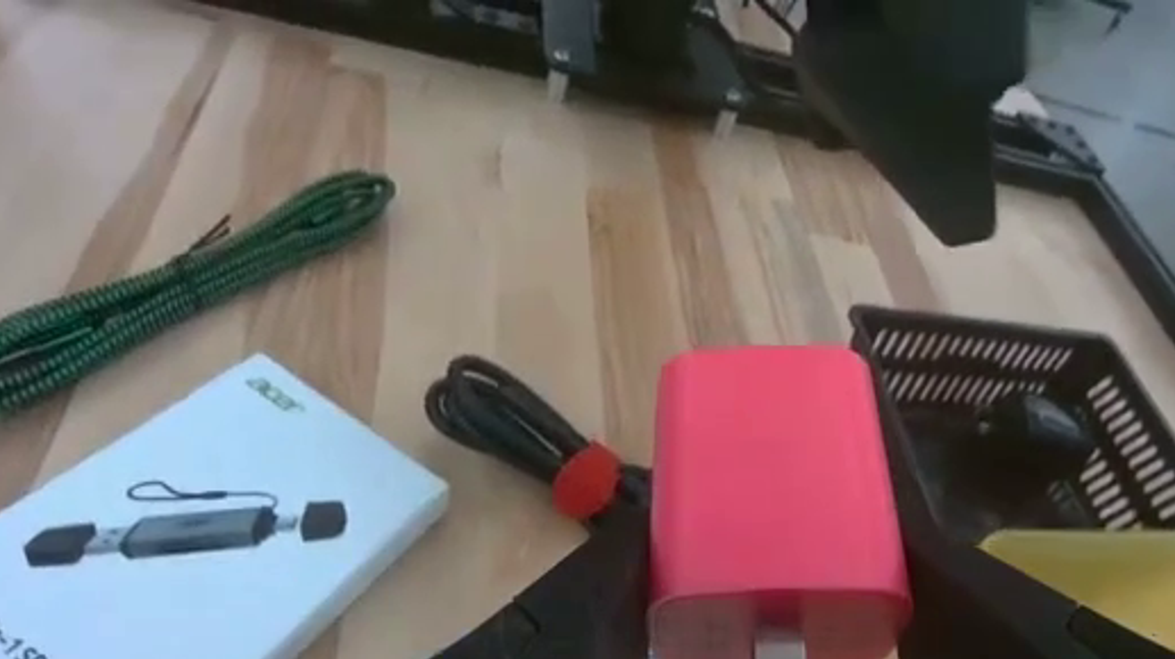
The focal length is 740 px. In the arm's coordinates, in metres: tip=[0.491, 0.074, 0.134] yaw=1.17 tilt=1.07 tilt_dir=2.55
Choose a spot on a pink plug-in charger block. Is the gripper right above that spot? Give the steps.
Pink plug-in charger block: pixel (780, 523)
Spot straight below the gripper: (771, 537)
Error right in the image: about -0.006 m
Error up in the image: about -0.008 m
Image right, in the arm's axes = (cos(yaw), sin(yaw)) = (cos(1.17), sin(1.17)) = (0.390, 0.921)
Image up, in the arm's axes = (-sin(yaw), cos(yaw)) = (-0.921, 0.390)
Move = error right * image right + error up * image up = -0.006 * (0.390, 0.921) + (-0.008) * (-0.921, 0.390) = (0.005, -0.009) m
New position = tip + move = (0.491, 0.074) + (0.005, -0.009) = (0.496, 0.065) m
Distance to move = sqrt(0.005^2 + (-0.009)^2) = 0.010 m
Lined up (within 0.02 m)? 0.010 < 0.02, so yes
